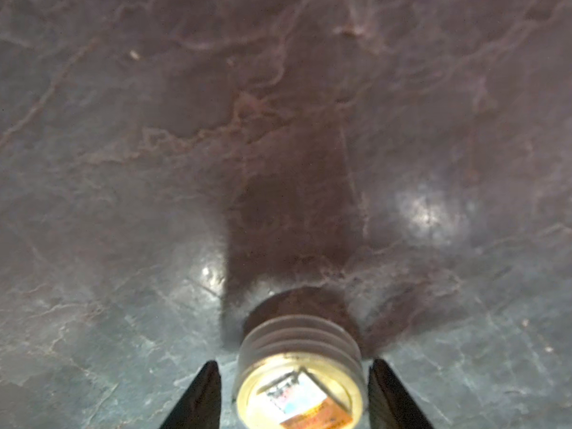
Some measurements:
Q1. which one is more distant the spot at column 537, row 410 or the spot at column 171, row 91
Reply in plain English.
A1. It would be the spot at column 537, row 410.

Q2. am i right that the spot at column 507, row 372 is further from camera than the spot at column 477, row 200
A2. Yes

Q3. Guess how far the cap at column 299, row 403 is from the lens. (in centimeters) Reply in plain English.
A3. Estimated at 9.2 centimeters.

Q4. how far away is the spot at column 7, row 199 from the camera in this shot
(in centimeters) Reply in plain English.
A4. Roughly 8.5 centimeters from the viewpoint.

